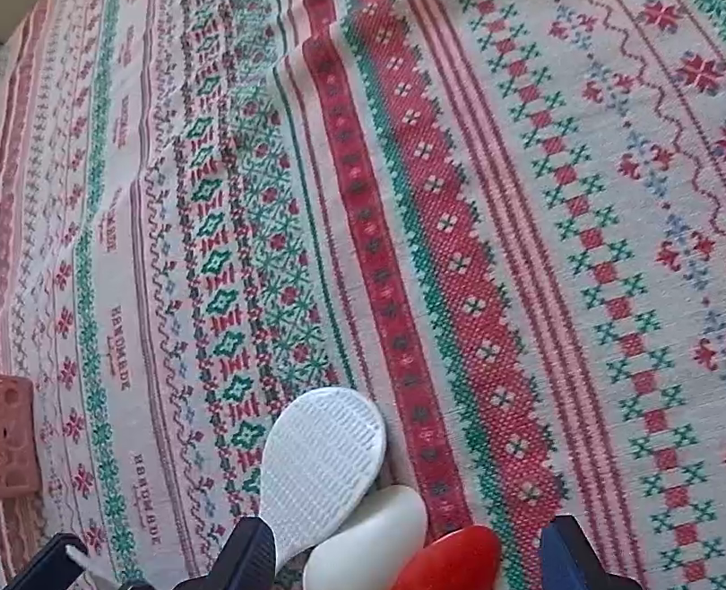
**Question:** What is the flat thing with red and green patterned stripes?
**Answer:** A patterned cloth

**Question:** Guess how far pixel [128, 312] is from the lens.
**Answer:** Approximately 24.7 cm.

**Question:** distance from camera to pixel [66, 489]?
**Answer:** Approximately 25.1 cm.

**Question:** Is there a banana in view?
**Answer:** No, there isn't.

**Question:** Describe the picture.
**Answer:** A gripper holds two white utensil-like objects and a red one above a cloth with red, green and blue patterned stripes, with a pinkish object at the left edge.

**Question:** Give me the range from the camera to the red spoon at [445, 579].
**Answer:** Approximately 14.5 cm.

**Question:** From the camera, how far is pixel [467, 160]?
**Answer:** Approximately 18.0 cm.

